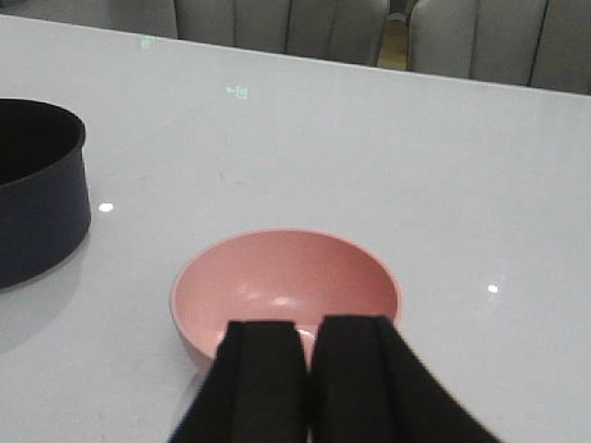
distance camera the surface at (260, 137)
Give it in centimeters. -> around 68.5 cm
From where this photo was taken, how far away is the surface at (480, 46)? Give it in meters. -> around 1.227 m
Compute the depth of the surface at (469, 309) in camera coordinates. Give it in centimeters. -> around 45.1 cm
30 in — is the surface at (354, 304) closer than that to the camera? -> yes
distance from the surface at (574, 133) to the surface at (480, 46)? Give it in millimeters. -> around 562 mm
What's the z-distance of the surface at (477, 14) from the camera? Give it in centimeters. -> around 120.6 cm
